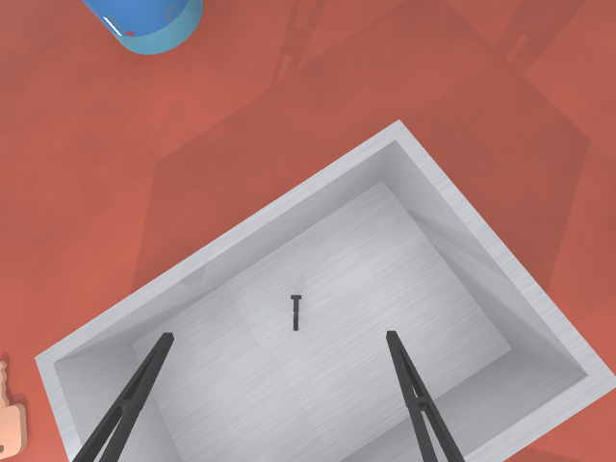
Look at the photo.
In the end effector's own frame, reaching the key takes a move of 0.156 m to the left, 0.078 m down and 0.007 m forward.
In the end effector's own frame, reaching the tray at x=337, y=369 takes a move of 0.026 m to the right, 0.038 m down and 0.010 m forward.
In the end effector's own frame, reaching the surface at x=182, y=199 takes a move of 0.066 m to the left, 0.022 m up and 0.086 m forward.
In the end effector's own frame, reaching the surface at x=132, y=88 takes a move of 0.110 m to the left, 0.080 m up and 0.147 m forward.
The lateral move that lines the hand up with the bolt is 0.005 m to the right.
